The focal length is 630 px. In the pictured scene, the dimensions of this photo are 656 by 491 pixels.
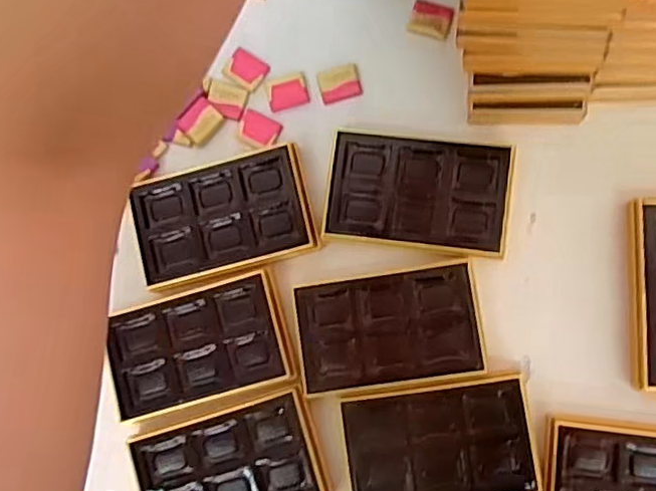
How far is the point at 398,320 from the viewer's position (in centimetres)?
56.9

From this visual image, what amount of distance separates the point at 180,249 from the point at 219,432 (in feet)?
0.568

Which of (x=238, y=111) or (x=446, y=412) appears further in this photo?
(x=238, y=111)

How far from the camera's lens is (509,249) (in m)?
0.573

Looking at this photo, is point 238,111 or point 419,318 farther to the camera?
point 238,111

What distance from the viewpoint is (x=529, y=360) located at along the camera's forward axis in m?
0.563

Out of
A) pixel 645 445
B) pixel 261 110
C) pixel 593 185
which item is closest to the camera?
pixel 645 445

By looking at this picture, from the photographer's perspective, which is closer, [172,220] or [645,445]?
[645,445]

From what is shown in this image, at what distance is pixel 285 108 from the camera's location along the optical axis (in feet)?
2.050

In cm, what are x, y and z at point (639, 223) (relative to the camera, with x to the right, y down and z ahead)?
(27.2, -1.9, 52.5)

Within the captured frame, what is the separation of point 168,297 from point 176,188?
104mm

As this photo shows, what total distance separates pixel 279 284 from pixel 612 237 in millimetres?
313

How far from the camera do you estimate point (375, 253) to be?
57.7cm

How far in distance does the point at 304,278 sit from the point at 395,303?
0.284 ft

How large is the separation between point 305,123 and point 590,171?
0.276 metres

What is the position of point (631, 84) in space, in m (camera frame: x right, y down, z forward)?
(0.277, -0.147, 0.549)

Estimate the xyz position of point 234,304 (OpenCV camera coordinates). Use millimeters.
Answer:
(-86, 55, 592)

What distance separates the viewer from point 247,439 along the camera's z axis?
1.896 ft

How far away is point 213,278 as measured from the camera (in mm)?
598

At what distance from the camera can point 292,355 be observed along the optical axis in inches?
22.63

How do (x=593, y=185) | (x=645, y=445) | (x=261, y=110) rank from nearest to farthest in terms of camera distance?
(x=645, y=445) < (x=593, y=185) < (x=261, y=110)

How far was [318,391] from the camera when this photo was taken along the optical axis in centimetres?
57.4

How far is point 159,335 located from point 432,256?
26.4 centimetres
